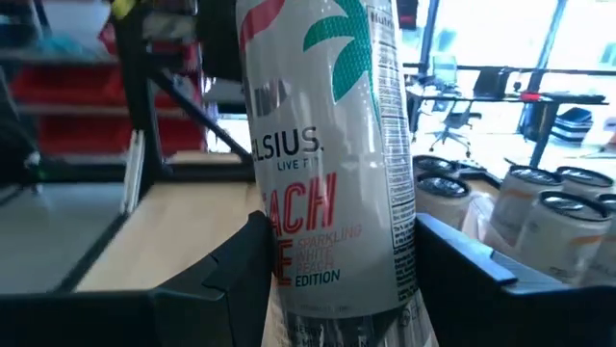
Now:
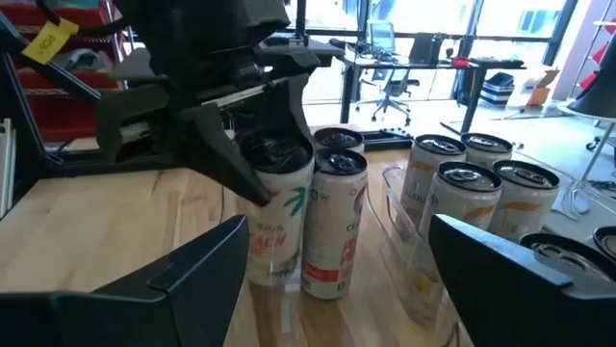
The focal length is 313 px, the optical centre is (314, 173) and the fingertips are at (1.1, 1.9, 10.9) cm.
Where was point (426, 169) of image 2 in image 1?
[522, 196]
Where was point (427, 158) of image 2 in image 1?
[523, 187]
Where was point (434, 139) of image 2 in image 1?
[528, 169]
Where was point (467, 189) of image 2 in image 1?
[572, 217]
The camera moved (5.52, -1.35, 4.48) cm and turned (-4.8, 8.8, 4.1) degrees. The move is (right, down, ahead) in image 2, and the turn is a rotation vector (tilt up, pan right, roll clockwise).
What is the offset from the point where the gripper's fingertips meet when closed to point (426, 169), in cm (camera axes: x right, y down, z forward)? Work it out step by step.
In image 1: (522, 196)
Lens distortion: small
Without the rotation = (522, 196) rotated by (4.8, -8.8, -4.1) degrees = (459, 157)
Shift in x = 459 - 426 = 33 px
Pixels from centre = 459 - 314 = 145 px
Depth = (focal length * move right - pixels from centre * move ahead) / shift = (313 * 5.52 - 145 * 4.48) / 33 = (1727.76 - 649.6) / 33 = 1078.16 / 33 = 32.7 cm
Right of the camera = (x - centre x) * depth / focal length = (426 - 314) * 32.7 / 313 = 11.7 cm
Down from the camera = (y - centre y) * depth / focal length = (169 - 173) * 32.7 / 313 = -0.4 cm
Offset = (right, down, depth) - fingertips = (11.7, -0.4, 32.7) - (1.1, 1.9, 10.9) = (10.6, -2.3, 21.8) cm
Between the fingers? no
